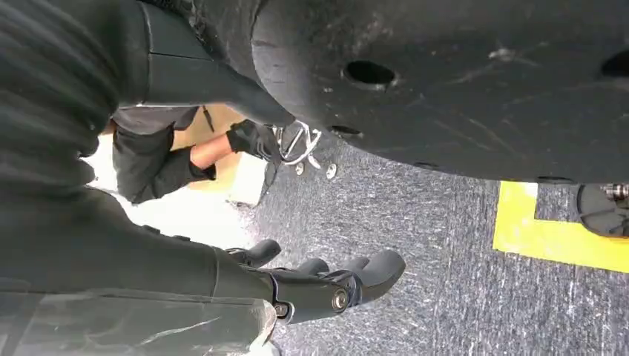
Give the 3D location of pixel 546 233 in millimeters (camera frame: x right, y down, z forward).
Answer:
(327, 75, 449)

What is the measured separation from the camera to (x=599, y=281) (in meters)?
0.393

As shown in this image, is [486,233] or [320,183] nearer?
[486,233]

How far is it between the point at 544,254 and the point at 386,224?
29.8 cm

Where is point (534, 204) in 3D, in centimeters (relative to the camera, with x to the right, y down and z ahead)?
(32.5, 3.6, 47.1)

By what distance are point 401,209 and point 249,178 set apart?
28.72 inches

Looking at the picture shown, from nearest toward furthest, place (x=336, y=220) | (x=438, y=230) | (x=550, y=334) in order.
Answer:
1. (x=550, y=334)
2. (x=438, y=230)
3. (x=336, y=220)

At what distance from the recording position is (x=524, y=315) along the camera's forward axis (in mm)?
446

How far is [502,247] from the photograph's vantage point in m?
0.491

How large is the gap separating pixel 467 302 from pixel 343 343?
296 millimetres

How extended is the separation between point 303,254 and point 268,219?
251mm

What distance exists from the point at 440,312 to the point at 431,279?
56mm

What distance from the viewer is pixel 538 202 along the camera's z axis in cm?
46.7

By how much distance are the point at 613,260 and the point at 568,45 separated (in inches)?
19.71

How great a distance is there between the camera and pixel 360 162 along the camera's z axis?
81.0 cm

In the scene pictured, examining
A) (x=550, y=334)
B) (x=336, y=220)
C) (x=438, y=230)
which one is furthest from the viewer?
(x=336, y=220)

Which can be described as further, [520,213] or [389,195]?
[389,195]

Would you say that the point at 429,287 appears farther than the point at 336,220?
No

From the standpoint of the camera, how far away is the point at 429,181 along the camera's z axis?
635mm

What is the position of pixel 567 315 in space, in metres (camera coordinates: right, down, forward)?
(0.325, 0.175, 0.409)

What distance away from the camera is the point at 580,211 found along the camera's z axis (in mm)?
412

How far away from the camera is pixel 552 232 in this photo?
443 mm

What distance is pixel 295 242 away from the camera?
930mm
